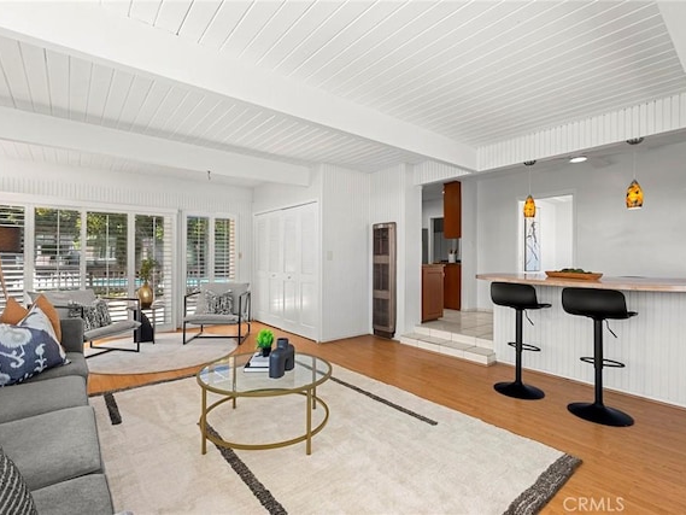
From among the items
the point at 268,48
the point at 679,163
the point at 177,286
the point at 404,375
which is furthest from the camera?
the point at 177,286

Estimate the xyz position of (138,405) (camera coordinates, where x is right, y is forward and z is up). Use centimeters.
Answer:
(-169, 288, -122)

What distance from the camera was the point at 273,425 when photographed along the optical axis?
2586 mm

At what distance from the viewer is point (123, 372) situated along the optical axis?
374cm

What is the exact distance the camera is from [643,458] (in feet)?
7.50

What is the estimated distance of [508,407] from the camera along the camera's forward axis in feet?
9.88

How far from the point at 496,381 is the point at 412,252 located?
2.17m

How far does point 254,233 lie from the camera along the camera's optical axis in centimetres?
680

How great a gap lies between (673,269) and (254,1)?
5.86m

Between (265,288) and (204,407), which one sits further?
(265,288)

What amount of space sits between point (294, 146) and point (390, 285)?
7.73 ft

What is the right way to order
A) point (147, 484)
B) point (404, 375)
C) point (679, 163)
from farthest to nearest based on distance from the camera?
point (679, 163)
point (404, 375)
point (147, 484)

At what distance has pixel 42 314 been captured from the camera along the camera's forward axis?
252 cm

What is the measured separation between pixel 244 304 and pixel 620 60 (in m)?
5.34

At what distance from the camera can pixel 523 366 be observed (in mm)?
4062

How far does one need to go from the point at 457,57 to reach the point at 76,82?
2.83m

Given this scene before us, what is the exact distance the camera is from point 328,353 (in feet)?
14.9

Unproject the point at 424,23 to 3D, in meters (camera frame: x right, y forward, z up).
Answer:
(0.47, 2.08, 1.35)

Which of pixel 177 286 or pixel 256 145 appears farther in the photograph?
pixel 177 286

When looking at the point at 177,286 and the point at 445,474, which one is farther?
the point at 177,286

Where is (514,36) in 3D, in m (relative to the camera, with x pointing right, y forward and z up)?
(1.04, 2.22, 1.35)

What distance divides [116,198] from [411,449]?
5.53m

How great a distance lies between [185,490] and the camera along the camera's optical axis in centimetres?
186
